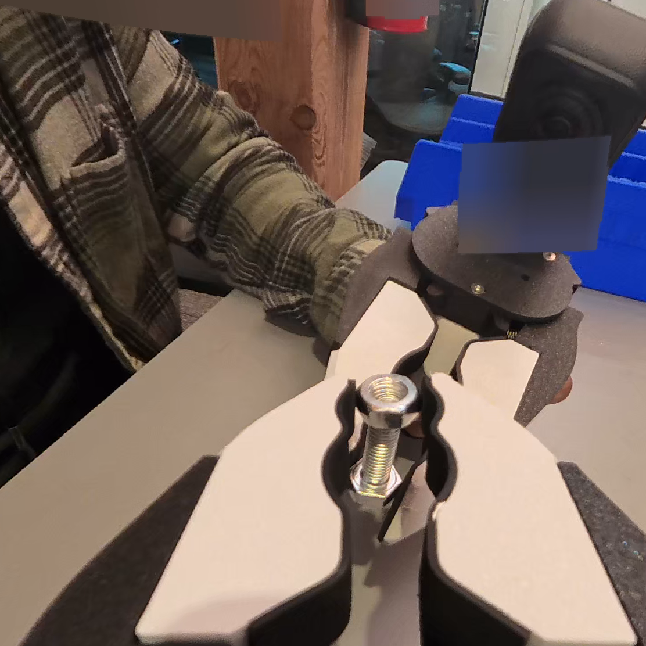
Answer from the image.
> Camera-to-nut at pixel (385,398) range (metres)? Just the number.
0.132
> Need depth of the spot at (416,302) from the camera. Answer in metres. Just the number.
0.190
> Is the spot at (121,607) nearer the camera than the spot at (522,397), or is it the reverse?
spot at (121,607)
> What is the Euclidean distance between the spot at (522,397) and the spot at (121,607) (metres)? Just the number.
0.144
